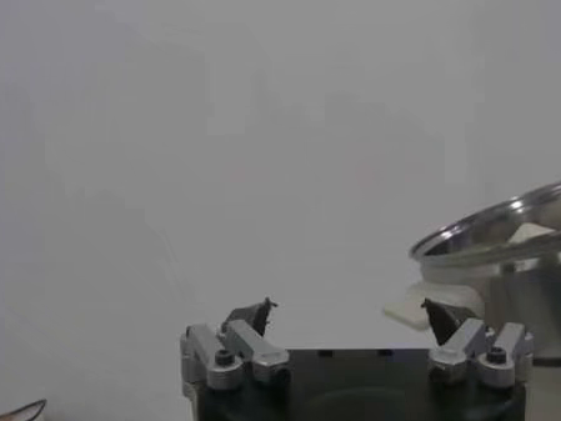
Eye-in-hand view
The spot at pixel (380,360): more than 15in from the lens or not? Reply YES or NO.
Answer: NO
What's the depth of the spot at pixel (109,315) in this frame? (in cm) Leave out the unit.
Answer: 68.2
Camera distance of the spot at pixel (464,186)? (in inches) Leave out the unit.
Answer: 25.5
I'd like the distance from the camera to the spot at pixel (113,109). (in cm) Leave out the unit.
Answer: 68.1
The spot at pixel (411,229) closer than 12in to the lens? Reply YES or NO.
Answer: NO
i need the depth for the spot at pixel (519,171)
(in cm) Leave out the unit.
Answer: 64.2
